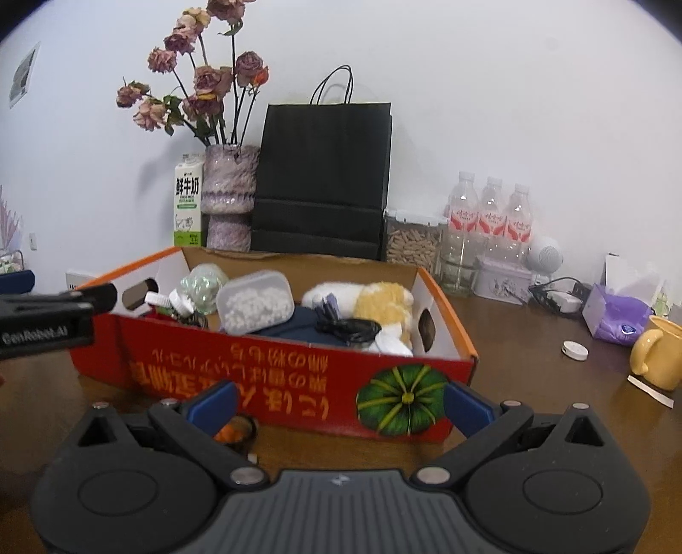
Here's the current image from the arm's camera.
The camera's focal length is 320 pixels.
What's the distance between the spot at (138, 356) and the bench at (533, 384), in centimeters? Format: JSON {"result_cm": 36.0}
please estimate depth for the bench at (533, 384)
(Unit: centimeters) Format: JSON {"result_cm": 27.9}
Depth of the spot at (483, 457) from the viewer, in centimeters? Format: JSON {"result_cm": 6.1}
The spot at (101, 260) and the spot at (380, 423): which one is nearer to the camera? Format: JSON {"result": "spot at (380, 423)"}
How much farther from the viewer is the spot at (326, 249) than the spot at (120, 422), in centimeters? Format: JSON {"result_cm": 52.8}
Which lies at the greater depth: the spot at (171, 108) or the spot at (138, 356)? Format: JSON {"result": "spot at (171, 108)"}
The spot at (380, 423) and the spot at (483, 457): distance, in centimeters? Format: JSON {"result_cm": 14.2}
Can you measure the spot at (171, 108) to the spot at (326, 249), in centimeters? Format: JSON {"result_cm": 48.0}
